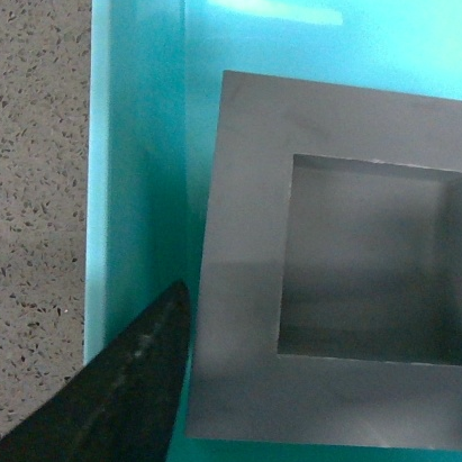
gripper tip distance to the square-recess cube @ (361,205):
3cm.
